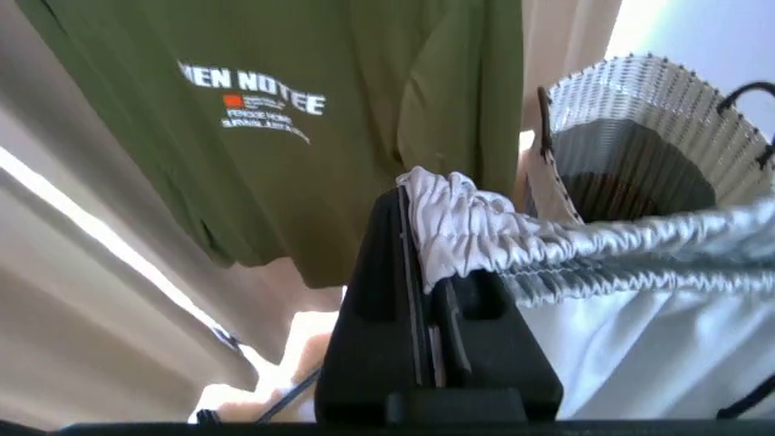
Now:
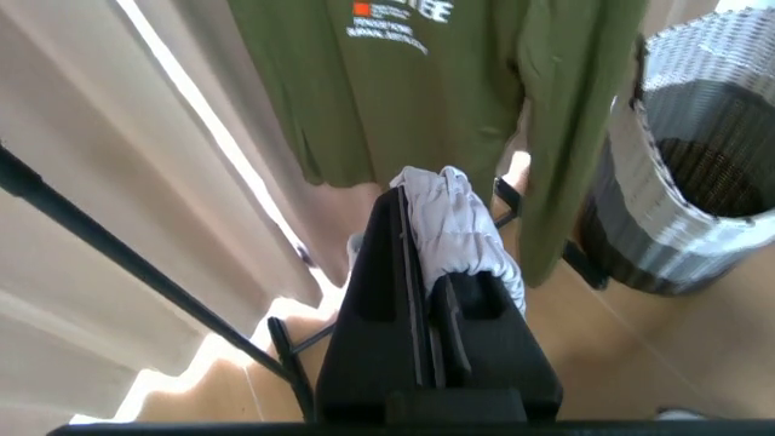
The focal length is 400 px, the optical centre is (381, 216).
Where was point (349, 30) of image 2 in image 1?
[224, 122]
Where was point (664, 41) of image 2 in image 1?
[563, 88]
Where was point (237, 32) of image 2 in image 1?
[105, 123]
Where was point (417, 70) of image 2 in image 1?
[304, 158]
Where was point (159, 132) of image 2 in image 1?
[18, 241]
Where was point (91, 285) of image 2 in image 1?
out of view
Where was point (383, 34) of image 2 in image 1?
[261, 123]
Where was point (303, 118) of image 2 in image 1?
[197, 205]
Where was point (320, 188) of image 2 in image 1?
[232, 269]
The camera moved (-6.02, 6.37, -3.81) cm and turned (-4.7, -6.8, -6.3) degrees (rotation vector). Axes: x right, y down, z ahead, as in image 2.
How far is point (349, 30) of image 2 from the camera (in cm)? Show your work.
In image 1: (224, 122)
Lens distortion: small
Corrected for the turn = (224, 122) rotated by (4.7, 6.8, 6.3) degrees = (286, 77)
Disparity in x = 286 - 349 = -63 px
Pixels from centre = 286 - 381 = -95 px
Depth = (focal length * move right - pixels from centre * move ahead) / disparity = (400 * (-6.02) - (-95) * (-3.81)) / (-63) = (-2408 - 361.95) / (-63) = -2769.95 / (-63) = 44.0 cm
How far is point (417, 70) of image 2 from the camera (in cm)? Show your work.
In image 1: (304, 158)
Lens distortion: small
Corrected for the turn = (304, 158) rotated by (4.7, 6.8, 6.3) degrees = (360, 120)
Disparity in x = 360 - 417 = -57 px
Pixels from centre = 360 - 381 = -21 px
Depth = (focal length * move right - pixels from centre * move ahead) / disparity = (400 * (-6.02) - (-21) * (-3.81)) / (-57) = (-2408 - 80.01) / (-57) = -2488.01 / (-57) = 43.6 cm
